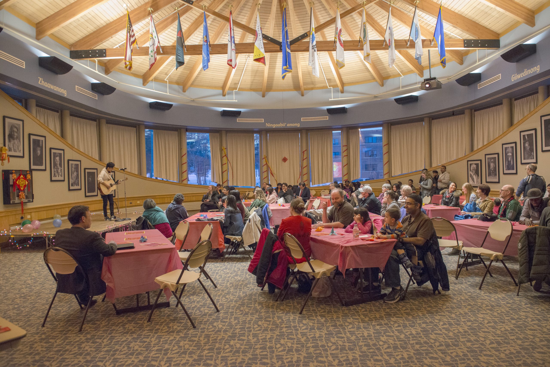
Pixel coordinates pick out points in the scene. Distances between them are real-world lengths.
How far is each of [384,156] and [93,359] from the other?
13.5 m

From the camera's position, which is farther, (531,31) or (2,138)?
(531,31)

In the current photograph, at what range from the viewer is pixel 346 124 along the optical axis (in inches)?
549

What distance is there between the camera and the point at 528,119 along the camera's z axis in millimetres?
8320

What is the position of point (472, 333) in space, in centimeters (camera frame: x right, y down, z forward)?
(185, 140, 305)

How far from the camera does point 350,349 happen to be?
283 cm

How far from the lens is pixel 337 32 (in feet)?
26.5

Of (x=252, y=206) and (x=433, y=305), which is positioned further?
(x=252, y=206)

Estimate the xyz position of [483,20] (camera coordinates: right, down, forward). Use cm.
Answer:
(582, -455, 913)

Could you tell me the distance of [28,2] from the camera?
729cm

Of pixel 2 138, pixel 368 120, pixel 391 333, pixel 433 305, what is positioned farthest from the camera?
pixel 368 120

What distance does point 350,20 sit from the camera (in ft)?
34.4

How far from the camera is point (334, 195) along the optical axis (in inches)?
195

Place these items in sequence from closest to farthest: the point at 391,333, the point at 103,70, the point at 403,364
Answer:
the point at 403,364
the point at 391,333
the point at 103,70

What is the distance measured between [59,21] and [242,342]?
844cm

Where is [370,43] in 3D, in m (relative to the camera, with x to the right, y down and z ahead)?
(2.79, -4.09, 9.57)

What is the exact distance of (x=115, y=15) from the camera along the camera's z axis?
28.6ft

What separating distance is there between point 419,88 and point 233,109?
7.44 metres

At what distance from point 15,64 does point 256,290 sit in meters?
7.36

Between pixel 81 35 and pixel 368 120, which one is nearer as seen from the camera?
pixel 81 35

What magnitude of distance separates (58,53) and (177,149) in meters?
6.05

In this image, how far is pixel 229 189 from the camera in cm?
1002

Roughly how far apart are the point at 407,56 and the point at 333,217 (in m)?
8.73
